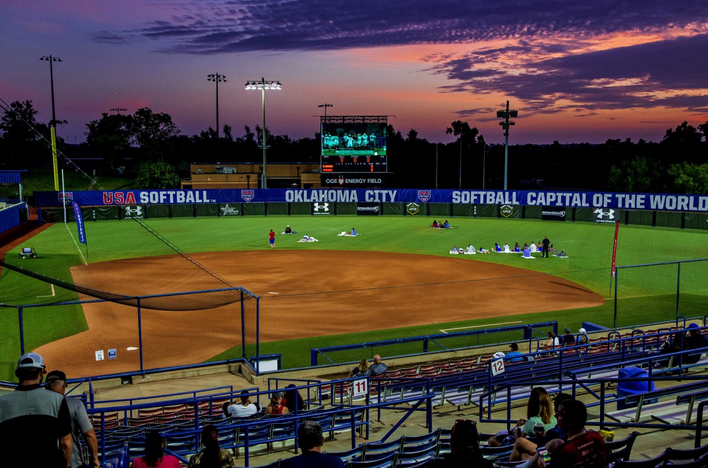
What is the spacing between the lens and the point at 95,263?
41.5 metres

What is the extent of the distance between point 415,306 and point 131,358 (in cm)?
1401

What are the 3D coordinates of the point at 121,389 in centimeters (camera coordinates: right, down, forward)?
(-719, 482, 1805)

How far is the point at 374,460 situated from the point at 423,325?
1928 centimetres

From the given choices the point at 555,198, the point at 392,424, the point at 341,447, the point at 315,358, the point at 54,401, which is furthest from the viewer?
the point at 555,198

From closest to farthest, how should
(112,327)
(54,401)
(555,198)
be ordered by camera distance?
1. (54,401)
2. (112,327)
3. (555,198)

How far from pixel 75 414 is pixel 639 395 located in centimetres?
836

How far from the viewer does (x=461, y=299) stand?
1220 inches

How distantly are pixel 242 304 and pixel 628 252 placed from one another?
34.4 metres

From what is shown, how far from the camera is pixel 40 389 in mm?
4980

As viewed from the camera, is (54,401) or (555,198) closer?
(54,401)

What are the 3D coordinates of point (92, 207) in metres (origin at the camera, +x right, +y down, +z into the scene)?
(-29.65, -3.04, 66.00)

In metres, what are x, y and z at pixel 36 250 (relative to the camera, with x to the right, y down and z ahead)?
(-24.92, 1.28, 45.78)

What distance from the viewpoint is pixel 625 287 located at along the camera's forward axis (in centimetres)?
3325

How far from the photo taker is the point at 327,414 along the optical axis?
32.3 feet

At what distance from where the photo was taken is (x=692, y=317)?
24.5 m

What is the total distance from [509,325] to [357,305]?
7.90 meters

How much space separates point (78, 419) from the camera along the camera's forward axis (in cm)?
545

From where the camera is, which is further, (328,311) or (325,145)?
(325,145)

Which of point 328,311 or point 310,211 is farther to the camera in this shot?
point 310,211

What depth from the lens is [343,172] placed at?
71562 millimetres

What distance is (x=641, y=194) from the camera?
61.4 metres

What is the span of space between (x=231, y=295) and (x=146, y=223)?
4209 centimetres
